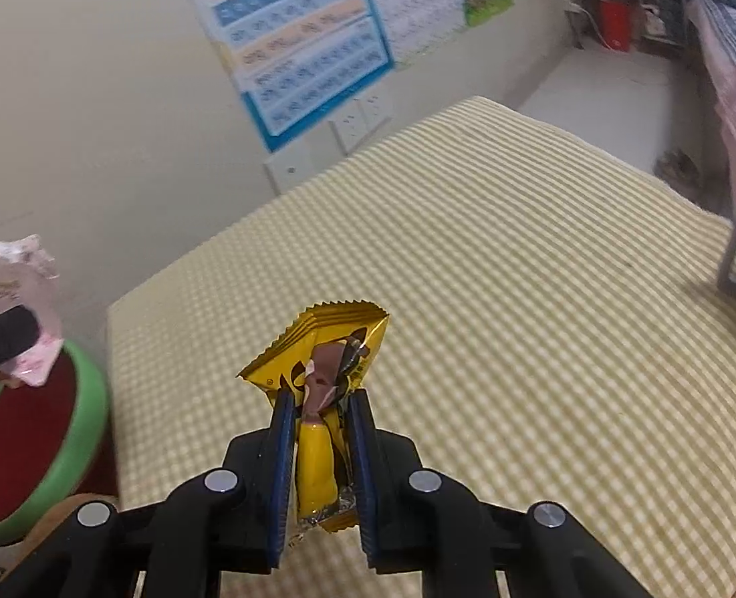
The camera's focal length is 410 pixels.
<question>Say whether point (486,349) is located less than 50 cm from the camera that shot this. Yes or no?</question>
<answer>yes</answer>
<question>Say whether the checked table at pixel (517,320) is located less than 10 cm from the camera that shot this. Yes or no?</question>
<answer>no</answer>
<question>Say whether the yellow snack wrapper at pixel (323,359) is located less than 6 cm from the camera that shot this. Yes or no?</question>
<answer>no</answer>
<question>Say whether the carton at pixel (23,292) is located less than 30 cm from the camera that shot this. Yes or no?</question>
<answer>yes</answer>
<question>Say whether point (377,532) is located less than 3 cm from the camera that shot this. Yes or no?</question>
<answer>no</answer>
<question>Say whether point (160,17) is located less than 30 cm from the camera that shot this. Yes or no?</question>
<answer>no</answer>
